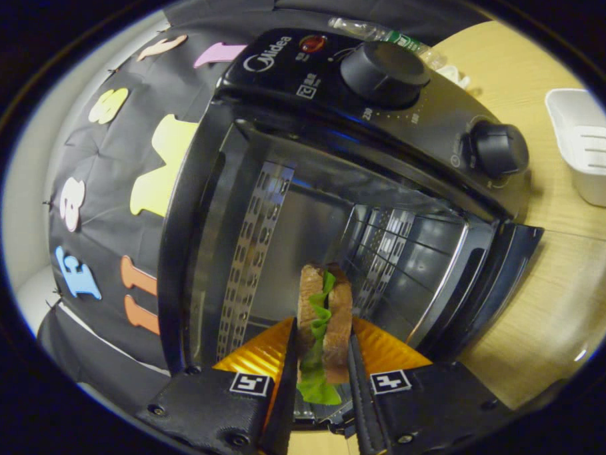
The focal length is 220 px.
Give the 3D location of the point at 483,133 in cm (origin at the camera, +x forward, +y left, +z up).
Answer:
(6.6, -8.5, 5.3)

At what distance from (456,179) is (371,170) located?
0.133 ft

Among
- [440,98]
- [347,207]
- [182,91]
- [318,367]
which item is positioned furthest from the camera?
[182,91]

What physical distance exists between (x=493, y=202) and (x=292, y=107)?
111mm

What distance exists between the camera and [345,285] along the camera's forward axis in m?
0.124

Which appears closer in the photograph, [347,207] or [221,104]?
[221,104]

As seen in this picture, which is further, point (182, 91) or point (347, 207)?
point (182, 91)

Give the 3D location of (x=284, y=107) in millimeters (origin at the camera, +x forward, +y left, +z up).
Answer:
(68, 8, 50)

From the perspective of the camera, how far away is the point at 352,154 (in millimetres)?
82

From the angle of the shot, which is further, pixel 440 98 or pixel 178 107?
pixel 178 107

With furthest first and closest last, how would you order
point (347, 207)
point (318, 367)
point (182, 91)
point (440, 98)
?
point (182, 91) → point (347, 207) → point (318, 367) → point (440, 98)

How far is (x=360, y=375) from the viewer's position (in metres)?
0.066

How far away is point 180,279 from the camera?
8.2 cm

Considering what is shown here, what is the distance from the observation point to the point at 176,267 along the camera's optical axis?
0.080m

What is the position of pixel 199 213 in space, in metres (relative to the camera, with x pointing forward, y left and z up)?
(0.082, 0.043, 0.007)

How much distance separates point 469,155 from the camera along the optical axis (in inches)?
2.84

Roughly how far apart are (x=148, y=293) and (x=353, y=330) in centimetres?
71.7

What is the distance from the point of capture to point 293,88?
0.207 feet

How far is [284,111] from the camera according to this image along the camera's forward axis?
0.069m

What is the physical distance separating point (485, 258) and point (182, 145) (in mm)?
683

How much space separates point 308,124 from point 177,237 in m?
0.072

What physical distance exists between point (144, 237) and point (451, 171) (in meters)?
0.746

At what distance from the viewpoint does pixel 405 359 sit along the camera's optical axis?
0.236 feet
